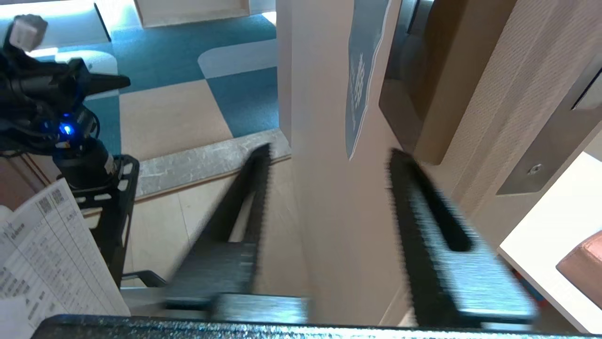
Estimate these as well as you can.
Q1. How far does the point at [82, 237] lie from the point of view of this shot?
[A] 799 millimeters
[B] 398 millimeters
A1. [B]

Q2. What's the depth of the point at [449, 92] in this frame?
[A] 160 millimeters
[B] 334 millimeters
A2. [A]

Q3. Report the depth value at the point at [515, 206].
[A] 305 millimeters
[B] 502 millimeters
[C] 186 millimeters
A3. [C]

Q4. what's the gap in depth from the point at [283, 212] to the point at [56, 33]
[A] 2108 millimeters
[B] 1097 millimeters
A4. [B]

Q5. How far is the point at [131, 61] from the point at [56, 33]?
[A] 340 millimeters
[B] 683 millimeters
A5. [B]

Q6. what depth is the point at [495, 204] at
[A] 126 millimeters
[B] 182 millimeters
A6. [B]

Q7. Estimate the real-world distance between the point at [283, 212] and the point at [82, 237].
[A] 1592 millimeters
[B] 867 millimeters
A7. [B]

